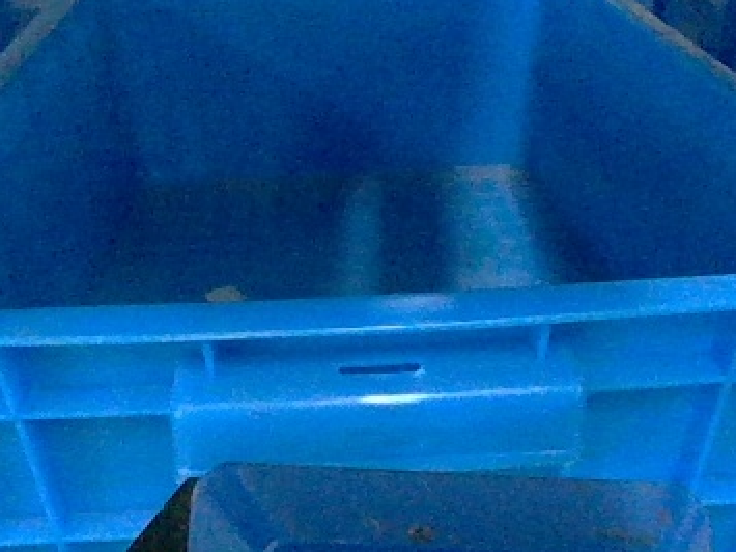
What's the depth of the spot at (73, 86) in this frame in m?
0.469
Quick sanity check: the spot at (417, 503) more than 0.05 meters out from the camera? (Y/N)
Y.
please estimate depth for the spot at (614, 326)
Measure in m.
0.209
